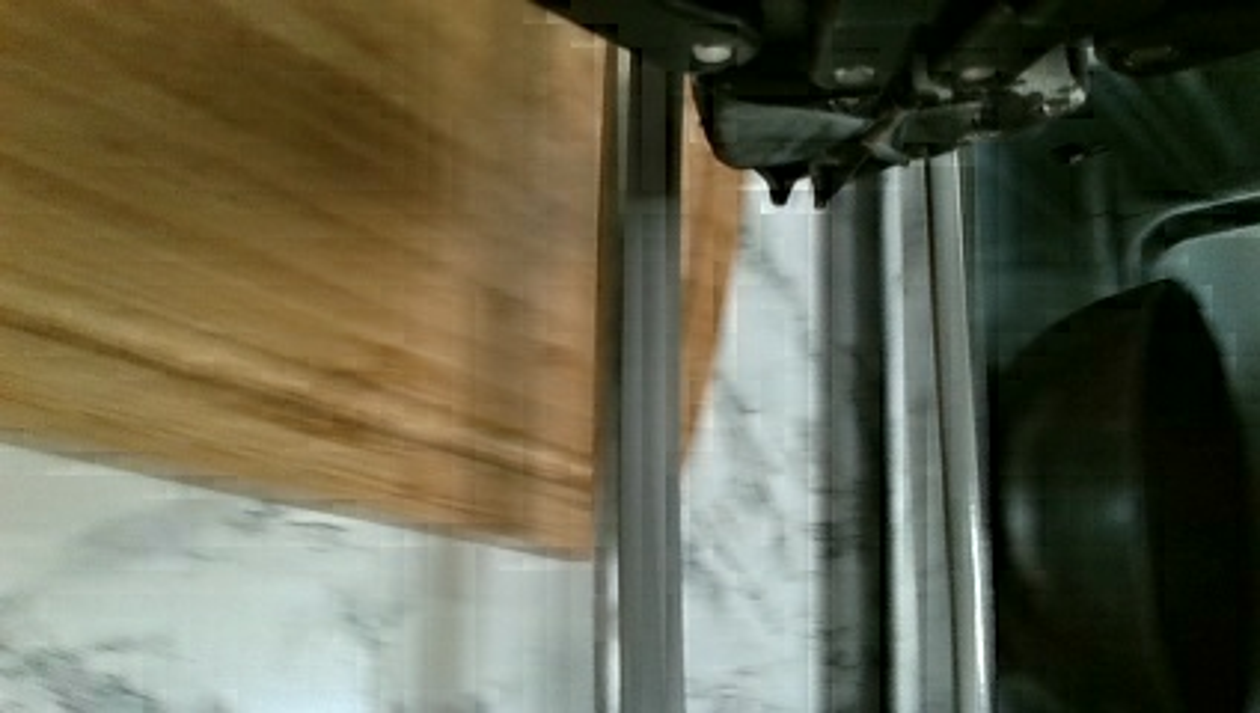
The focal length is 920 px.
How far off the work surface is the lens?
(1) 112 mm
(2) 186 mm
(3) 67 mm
2
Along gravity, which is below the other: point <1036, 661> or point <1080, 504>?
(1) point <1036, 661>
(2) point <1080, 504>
1
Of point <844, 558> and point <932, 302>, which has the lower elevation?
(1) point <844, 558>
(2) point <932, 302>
1
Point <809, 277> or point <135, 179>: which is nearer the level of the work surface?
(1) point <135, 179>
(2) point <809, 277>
2
